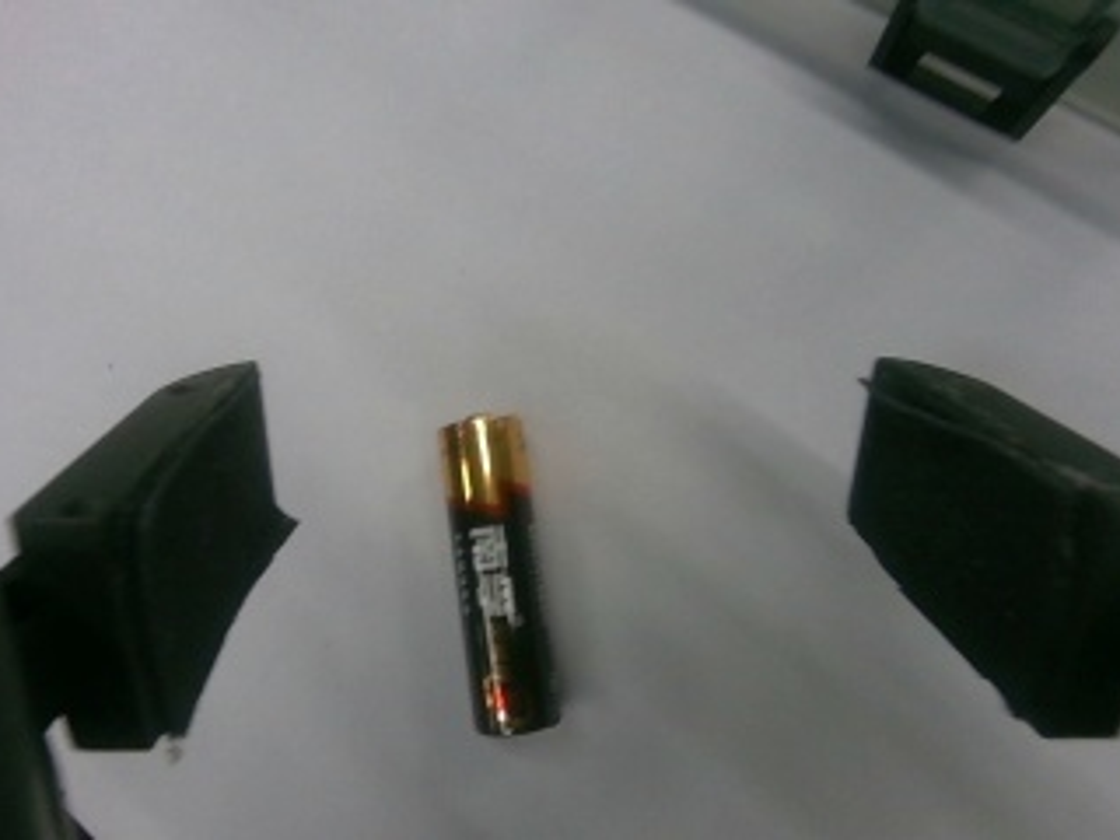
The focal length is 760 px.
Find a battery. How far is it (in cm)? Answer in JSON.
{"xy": [484, 446], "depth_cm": 12.2}
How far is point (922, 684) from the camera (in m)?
0.117
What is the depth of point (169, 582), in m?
0.071
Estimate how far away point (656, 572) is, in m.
0.126
